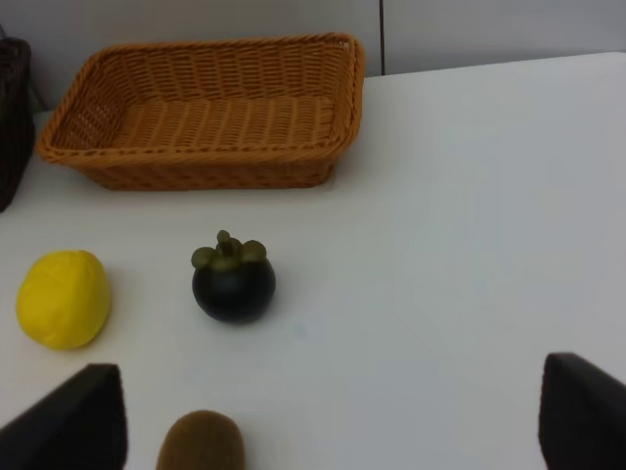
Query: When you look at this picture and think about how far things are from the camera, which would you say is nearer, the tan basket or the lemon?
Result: lemon
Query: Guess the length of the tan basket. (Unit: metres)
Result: 0.292
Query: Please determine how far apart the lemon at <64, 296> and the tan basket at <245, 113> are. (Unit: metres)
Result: 0.307
